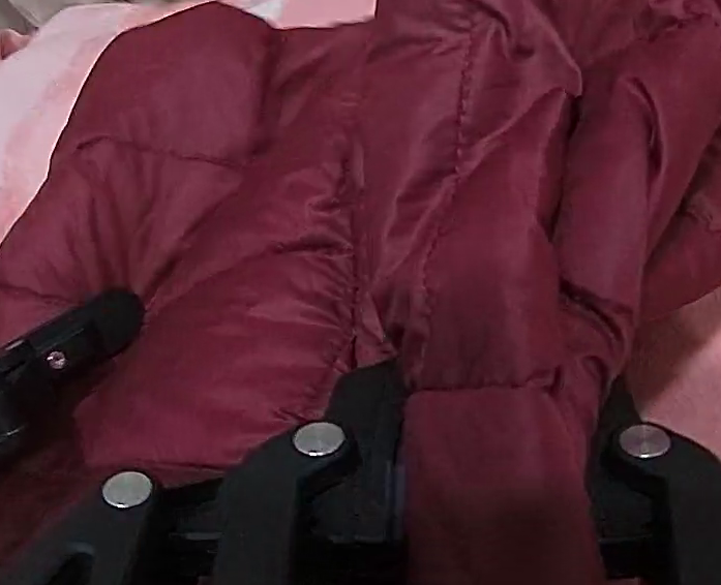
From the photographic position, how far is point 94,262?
0.20 metres

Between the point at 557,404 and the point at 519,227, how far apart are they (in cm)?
2.8

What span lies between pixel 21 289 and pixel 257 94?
105 mm

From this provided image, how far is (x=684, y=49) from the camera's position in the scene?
10.6cm

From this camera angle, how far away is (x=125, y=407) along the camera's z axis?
0.16 m

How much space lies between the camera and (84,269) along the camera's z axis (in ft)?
0.62

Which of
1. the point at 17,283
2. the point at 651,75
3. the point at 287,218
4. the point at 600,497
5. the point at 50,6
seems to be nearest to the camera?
the point at 600,497

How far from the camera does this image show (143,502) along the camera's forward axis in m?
0.08

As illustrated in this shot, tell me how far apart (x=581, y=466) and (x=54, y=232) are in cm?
17.2

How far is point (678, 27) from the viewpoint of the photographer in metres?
0.11

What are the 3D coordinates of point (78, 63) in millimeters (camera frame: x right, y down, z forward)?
(-256, -183, 497)

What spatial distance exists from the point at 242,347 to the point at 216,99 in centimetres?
10.1

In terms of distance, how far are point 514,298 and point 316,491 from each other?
4.0 cm

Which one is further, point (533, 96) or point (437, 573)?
point (533, 96)

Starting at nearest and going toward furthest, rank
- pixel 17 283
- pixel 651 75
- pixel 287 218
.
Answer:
pixel 651 75
pixel 287 218
pixel 17 283

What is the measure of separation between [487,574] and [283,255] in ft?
0.32

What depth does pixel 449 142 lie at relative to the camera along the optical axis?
0.11 metres

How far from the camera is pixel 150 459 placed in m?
0.15

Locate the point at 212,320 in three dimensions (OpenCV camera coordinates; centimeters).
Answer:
(-3.6, 0.8, 15.5)

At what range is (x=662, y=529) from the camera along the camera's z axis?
0.07m

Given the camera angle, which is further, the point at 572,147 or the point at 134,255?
the point at 134,255

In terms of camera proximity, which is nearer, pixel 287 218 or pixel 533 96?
pixel 533 96

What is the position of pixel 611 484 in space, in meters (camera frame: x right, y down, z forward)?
(0.032, 0.027, 0.079)
